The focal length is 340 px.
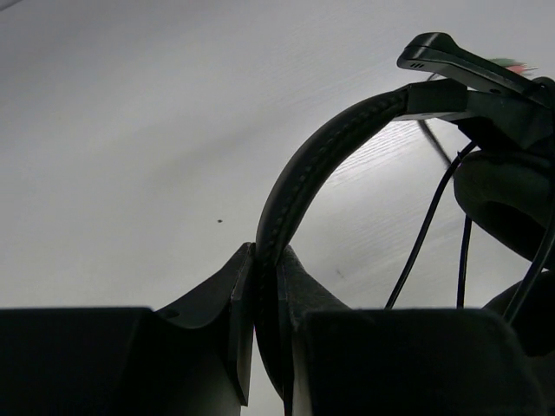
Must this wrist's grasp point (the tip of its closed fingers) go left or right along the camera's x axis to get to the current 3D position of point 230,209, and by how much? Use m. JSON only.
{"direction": "left", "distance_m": 0.050}

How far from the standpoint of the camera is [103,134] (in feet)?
1.368

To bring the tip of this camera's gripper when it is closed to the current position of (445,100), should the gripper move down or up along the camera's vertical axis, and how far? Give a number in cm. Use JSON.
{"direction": "up", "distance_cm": 5.7}

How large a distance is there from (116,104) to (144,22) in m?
0.116

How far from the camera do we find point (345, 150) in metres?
0.117

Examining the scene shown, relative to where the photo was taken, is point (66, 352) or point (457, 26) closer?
point (66, 352)

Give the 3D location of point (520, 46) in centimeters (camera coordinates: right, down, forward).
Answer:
(26.6, -18.4, 37.1)

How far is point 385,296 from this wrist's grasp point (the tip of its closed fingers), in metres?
0.240

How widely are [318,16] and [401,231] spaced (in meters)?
0.273

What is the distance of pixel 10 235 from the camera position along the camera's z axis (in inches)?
16.20

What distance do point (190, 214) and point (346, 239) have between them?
0.177 metres

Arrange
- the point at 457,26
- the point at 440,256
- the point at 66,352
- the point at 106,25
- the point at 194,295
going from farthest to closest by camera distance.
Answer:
the point at 106,25, the point at 457,26, the point at 440,256, the point at 194,295, the point at 66,352

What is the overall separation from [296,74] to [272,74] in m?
0.028

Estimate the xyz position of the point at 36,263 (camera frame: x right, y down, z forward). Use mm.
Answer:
(-291, 60, 402)

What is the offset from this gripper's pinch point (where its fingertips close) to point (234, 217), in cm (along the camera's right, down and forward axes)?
(-4.5, -1.1, 23.1)

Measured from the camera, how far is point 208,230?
0.382 metres

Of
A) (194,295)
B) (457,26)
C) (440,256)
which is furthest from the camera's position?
(457,26)

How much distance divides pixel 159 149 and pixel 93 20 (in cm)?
21.1

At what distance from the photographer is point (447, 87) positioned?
120mm

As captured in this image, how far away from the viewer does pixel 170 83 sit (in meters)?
0.416

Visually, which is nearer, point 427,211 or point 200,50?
point 427,211

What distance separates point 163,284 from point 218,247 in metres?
0.075

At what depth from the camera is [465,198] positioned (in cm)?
15.8

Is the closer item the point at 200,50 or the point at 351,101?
the point at 351,101

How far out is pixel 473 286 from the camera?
340 millimetres

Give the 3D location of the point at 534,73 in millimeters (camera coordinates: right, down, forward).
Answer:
(277, -152, 365)

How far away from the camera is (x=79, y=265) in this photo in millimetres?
395
